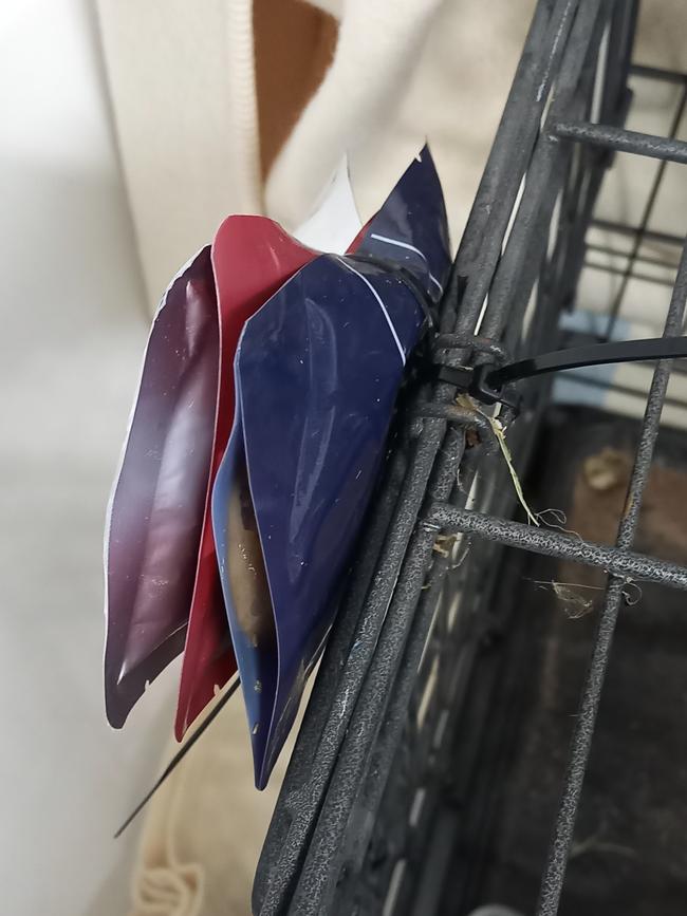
viewer distance to the red plastic packet near (x=238, y=301)	0.230 m
the red plastic packet near (x=238, y=301) to the blue plastic packet near (x=318, y=444) dist	0.031 m
the blue plastic packet near (x=318, y=444) depth value	0.233 m
